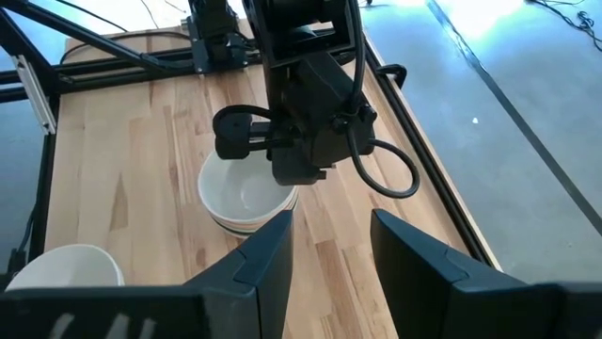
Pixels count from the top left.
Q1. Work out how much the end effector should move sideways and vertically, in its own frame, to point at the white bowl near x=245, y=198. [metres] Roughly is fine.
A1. It's 0.12 m to the left and 0.17 m down in the gripper's frame.

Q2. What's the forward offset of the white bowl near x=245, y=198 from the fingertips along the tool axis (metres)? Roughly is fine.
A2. 0.38 m along the approach axis.

